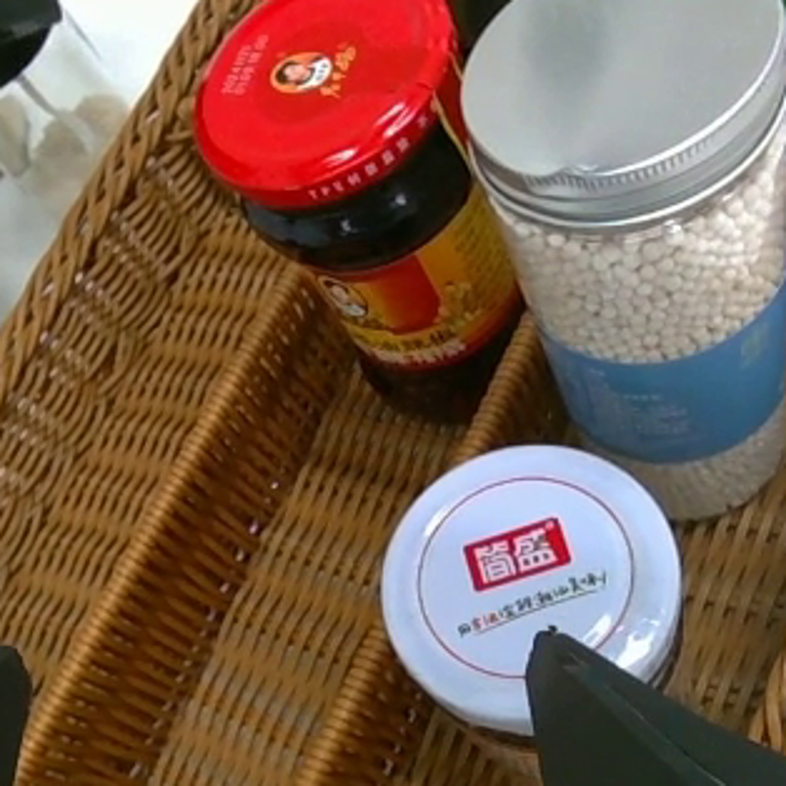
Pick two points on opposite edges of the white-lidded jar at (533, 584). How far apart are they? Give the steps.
Real size ≈ 6.1 cm
Edges: (390, 644), (670, 527)
Apparent size = √((670 - 390)² + (644 - 527)²) = 303 px
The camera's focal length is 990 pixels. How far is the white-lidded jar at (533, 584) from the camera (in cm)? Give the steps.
Depth = focal length · real size / apparent size = 990 · 6.1 / 303 = 19.9 cm
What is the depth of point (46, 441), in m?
0.379
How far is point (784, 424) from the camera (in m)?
0.268
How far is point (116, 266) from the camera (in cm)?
38.3
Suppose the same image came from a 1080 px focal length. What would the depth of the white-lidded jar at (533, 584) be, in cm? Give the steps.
Depth = focal length · real size / apparent size = 1080 · 6.1 / 303 = 21.7 cm
